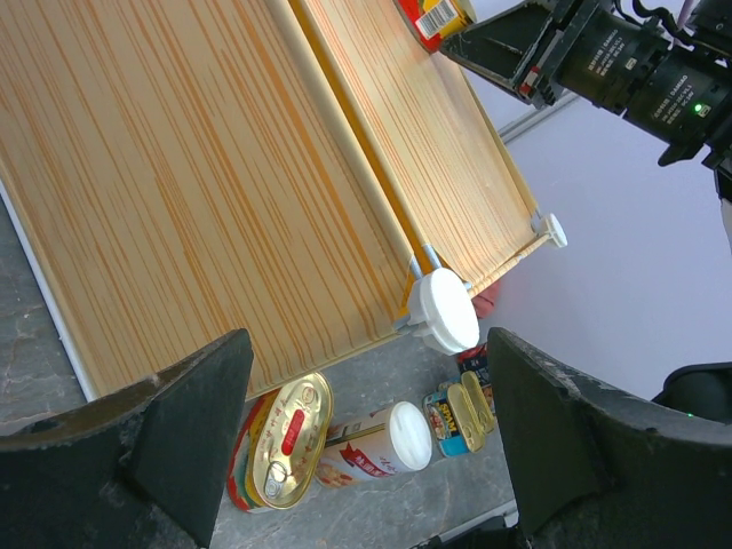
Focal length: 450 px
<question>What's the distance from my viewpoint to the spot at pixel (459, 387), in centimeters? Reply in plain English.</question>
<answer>Along the camera's viewing axis, the spot at pixel (459, 387) is 69.0 cm out.</answer>
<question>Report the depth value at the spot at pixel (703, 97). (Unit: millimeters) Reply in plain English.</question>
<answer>The spot at pixel (703, 97) sits 292 mm from the camera.</answer>
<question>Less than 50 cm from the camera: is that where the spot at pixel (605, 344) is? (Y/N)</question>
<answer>N</answer>
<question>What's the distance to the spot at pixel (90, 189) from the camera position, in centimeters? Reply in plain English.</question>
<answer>Looking through the camera, the spot at pixel (90, 189) is about 30.3 cm away.</answer>
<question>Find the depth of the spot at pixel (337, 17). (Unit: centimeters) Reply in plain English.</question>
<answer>Measured from the camera, the spot at pixel (337, 17) is 23.2 cm away.</answer>
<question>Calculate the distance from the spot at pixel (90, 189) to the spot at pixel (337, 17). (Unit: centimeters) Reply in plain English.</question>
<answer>Between the spot at pixel (90, 189) and the spot at pixel (337, 17), the distance is 20.4 cm.</answer>
